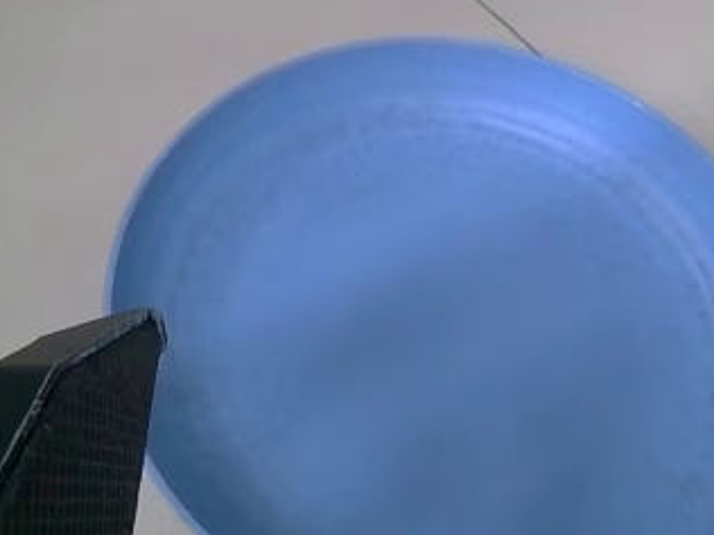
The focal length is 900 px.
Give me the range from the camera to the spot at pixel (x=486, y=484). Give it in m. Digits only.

0.238

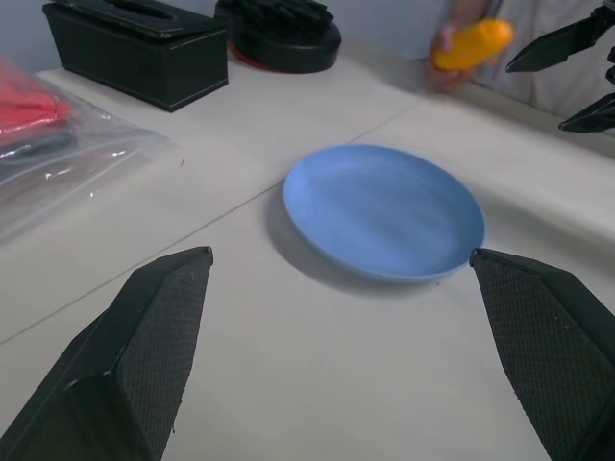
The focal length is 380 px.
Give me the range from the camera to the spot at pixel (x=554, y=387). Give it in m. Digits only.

0.069

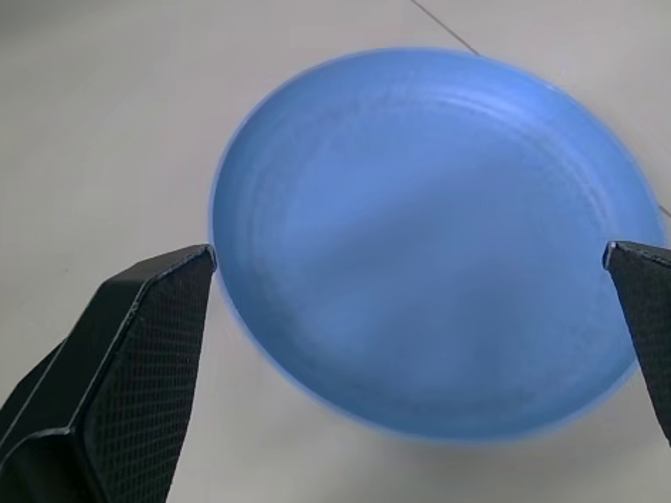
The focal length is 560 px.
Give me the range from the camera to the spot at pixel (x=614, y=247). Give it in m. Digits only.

0.102

